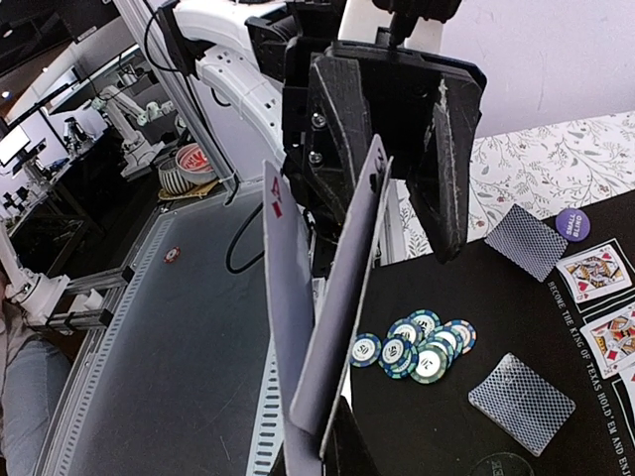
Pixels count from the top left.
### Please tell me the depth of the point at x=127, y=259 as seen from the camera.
Roughly 70.8 cm from the viewpoint.

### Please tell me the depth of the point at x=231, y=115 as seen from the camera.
Roughly 61.8 cm from the viewpoint.

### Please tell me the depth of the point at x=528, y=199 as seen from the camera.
Roughly 40.5 cm from the viewpoint.

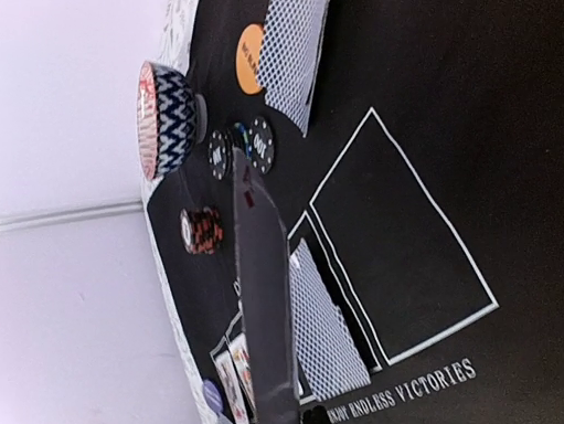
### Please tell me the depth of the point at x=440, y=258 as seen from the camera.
Roughly 13.2 cm from the viewpoint.

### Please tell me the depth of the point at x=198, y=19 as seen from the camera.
Roughly 33.6 cm from the viewpoint.

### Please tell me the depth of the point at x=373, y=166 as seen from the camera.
Roughly 15.9 cm from the viewpoint.

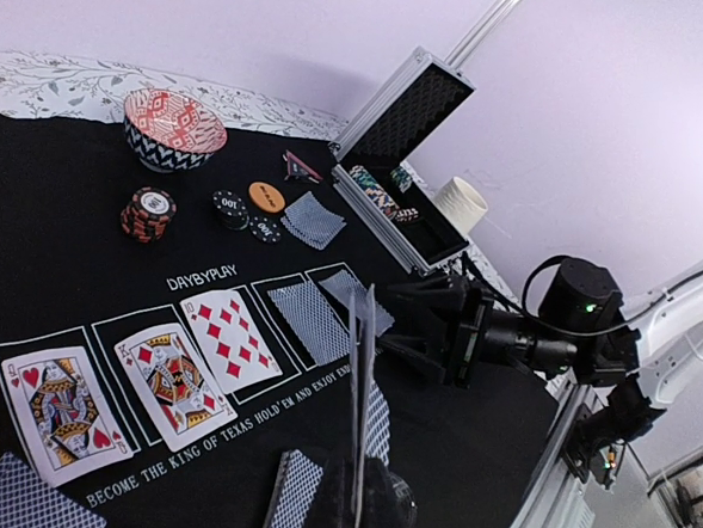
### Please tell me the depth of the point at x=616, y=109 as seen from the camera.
Roughly 66.4 cm from the viewpoint.

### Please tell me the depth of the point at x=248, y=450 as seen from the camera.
Roughly 25.9 cm from the viewpoint.

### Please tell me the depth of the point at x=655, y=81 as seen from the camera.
Roughly 60.0 cm from the viewpoint.

